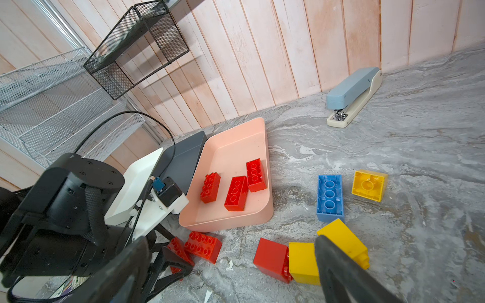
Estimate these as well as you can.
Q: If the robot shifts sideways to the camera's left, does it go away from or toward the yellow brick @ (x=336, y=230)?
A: away from
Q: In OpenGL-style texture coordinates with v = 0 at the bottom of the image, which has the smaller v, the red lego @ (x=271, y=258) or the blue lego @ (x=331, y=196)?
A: the red lego
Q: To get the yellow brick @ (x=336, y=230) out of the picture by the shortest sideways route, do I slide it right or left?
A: right
